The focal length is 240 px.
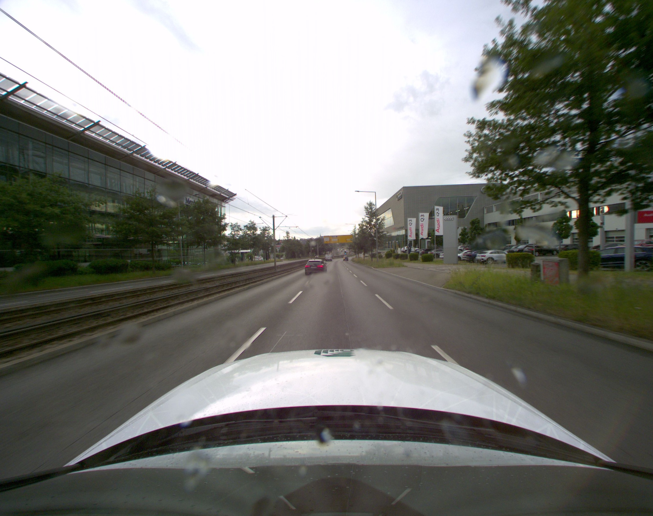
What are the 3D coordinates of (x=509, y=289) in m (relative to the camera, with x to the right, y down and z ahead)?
(6.01, 1.09, 8.22)

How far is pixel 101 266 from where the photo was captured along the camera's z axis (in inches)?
1158

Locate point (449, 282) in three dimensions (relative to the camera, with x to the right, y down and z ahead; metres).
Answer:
(5.86, 1.26, 12.09)

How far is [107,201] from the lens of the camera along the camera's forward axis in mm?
19938

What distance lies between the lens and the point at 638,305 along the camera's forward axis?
475cm

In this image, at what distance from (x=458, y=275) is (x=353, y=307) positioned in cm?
792

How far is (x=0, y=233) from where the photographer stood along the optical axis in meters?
15.6

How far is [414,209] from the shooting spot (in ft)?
239

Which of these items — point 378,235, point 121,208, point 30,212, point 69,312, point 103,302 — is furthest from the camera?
point 378,235

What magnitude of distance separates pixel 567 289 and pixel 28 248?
30435 mm

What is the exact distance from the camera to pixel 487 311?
6.56m

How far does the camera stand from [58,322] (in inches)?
247

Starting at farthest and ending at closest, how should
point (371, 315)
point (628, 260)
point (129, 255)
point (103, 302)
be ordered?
point (129, 255), point (628, 260), point (103, 302), point (371, 315)

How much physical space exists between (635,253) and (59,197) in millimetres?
41050

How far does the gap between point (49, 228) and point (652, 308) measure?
29.5 m

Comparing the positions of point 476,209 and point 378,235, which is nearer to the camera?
point 378,235

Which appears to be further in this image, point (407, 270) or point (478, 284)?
point (407, 270)

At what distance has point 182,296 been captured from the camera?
11323mm

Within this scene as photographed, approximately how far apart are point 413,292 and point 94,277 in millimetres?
29678

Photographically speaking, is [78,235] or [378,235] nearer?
[78,235]

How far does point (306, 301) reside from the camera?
854cm

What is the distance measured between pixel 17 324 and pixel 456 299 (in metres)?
12.8

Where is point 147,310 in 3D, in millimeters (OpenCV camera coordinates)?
(-6232, 1786, 8277)
